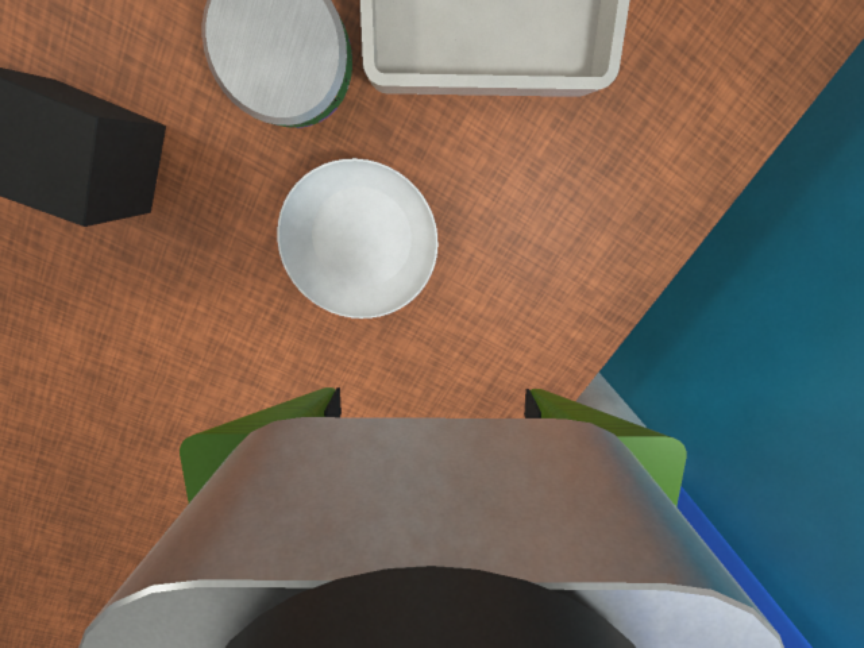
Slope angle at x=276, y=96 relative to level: 0 deg
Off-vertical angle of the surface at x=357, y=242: 90 deg
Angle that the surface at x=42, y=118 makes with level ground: 0 deg
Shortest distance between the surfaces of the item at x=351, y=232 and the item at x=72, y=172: 9 cm
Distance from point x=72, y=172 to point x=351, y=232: 16 cm
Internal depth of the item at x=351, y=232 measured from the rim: 2 cm
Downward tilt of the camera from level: 68 deg
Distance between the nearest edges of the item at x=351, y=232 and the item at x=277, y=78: 3 cm
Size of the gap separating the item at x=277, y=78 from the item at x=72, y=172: 6 cm
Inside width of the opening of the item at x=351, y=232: 11 cm
